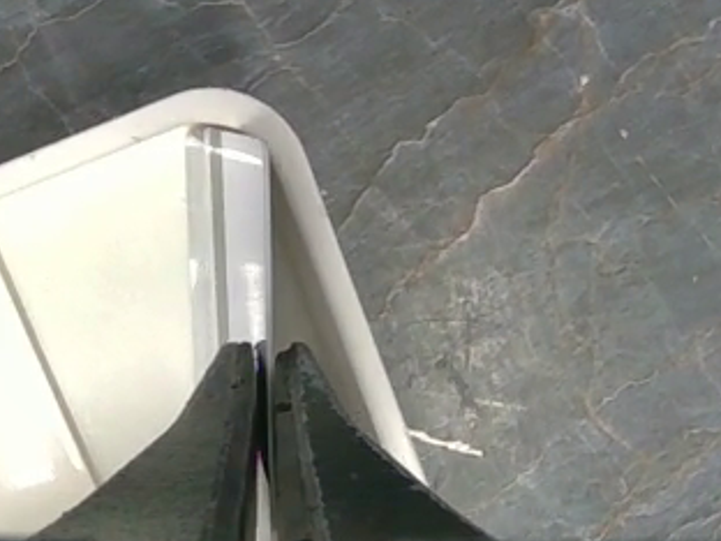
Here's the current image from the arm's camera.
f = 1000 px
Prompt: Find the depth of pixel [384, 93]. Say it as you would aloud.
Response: Twenty-two centimetres.

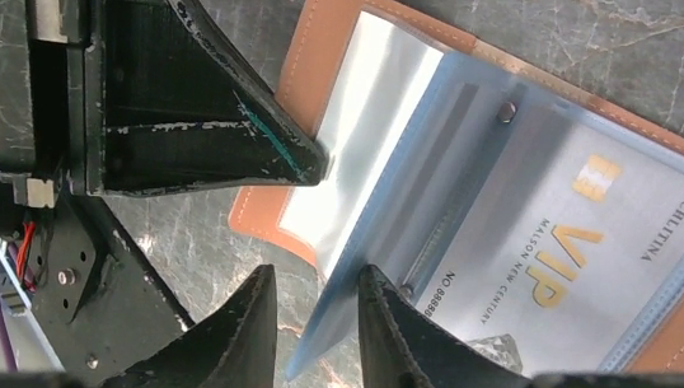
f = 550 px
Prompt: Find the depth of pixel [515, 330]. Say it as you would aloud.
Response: Eighteen centimetres.

